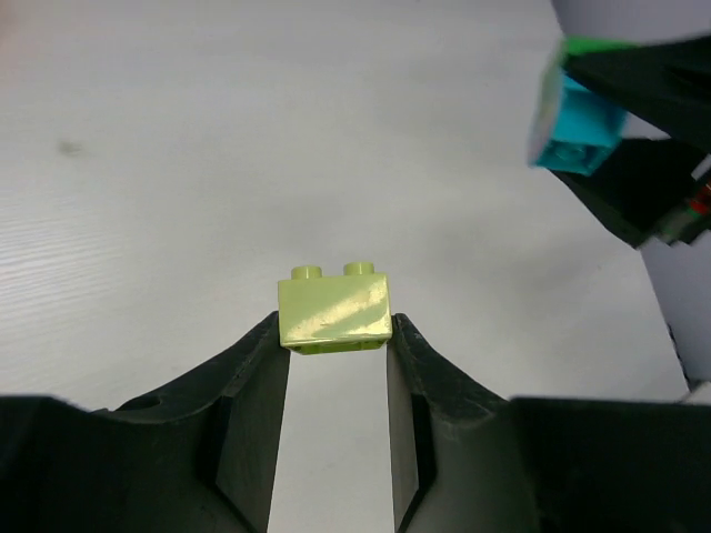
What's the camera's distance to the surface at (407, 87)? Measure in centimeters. roughly 46.2 cm
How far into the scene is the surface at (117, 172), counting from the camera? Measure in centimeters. roughly 32.5 cm
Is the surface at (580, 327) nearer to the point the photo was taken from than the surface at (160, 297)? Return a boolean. false
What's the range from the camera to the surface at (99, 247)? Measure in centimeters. roughly 31.1 cm
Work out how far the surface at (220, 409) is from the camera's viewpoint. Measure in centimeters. roughly 7.4 cm
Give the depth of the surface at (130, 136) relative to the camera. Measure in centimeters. roughly 33.4 cm
